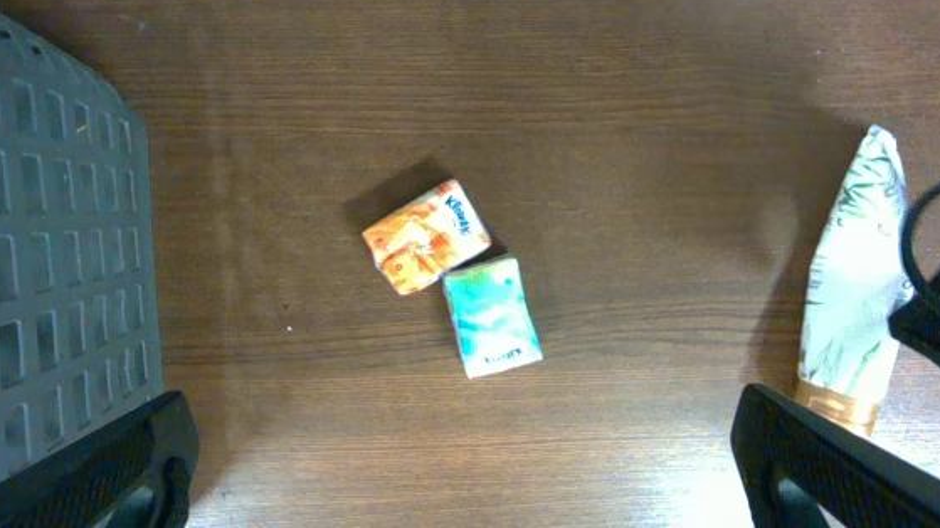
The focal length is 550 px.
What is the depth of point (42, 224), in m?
0.262
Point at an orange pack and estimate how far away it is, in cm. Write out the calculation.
Position in the image: (431, 234)
Edge pixels: (379, 267), (473, 211)
Apparent size = √((473 − 379)² + (267 − 211)²) = 109 px
Physical size ≈ 7.5 cm
Distance = focal length × physical size ÷ apparent size = 550 × 7.5 ÷ 109 = 37.8 cm
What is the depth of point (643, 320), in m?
0.404
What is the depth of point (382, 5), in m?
0.392
